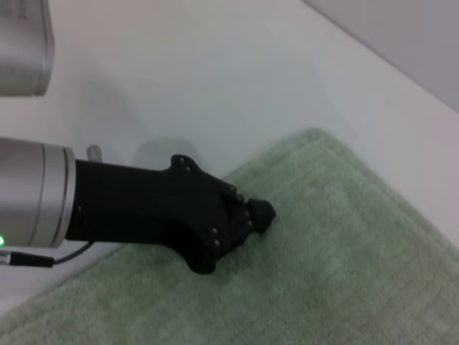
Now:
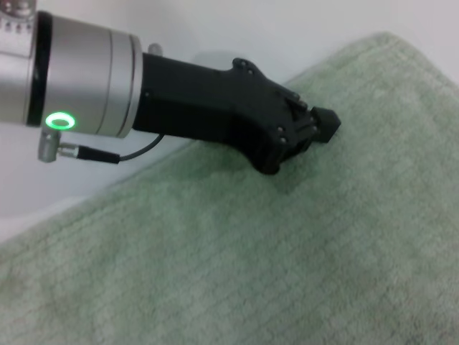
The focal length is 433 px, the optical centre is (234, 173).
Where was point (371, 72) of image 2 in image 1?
[302, 170]
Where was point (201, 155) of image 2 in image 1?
[132, 259]
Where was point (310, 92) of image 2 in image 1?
[245, 189]
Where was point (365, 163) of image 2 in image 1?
[297, 264]
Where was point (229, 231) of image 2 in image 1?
[157, 344]
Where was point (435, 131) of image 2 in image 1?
[363, 230]
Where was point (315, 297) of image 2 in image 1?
out of view
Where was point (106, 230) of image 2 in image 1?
out of view
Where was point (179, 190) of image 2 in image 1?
[107, 299]
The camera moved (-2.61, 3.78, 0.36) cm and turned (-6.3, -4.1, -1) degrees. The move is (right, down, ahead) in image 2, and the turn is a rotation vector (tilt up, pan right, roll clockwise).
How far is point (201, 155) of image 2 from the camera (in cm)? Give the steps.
Match in image 1: (132, 259)
Lens distortion: small
Corrected for the turn = (132, 259) rotated by (6.3, 4.1, 1) degrees = (165, 208)
Shift in y = 208 − 155 = 53 px
Pixels from centre = 208 − 173 = 35 px
Depth = (focal length × move down − pixels from centre × move ahead) ÷ shift = (433 × 3.78 − 35 × 0.36) ÷ 53 = (1636.74 − 12.6) ÷ 53 = 1624.14 ÷ 53 = 30.6 cm
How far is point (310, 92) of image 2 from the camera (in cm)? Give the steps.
Match in image 1: (245, 189)
Lens distortion: small
Corrected for the turn = (245, 189) rotated by (6.3, 4.1, 1) degrees = (276, 142)
Shift in y = 142 − 92 = 50 px
Pixels from centre = 142 − 173 = -31 px
Depth = (focal length × move down − pixels from centre × move ahead) ÷ shift = (433 × 3.78 − (-31) × 0.36) ÷ 50 = (1636.74 − (-11.16)) ÷ 50 = 1647.9 ÷ 50 = 33.0 cm
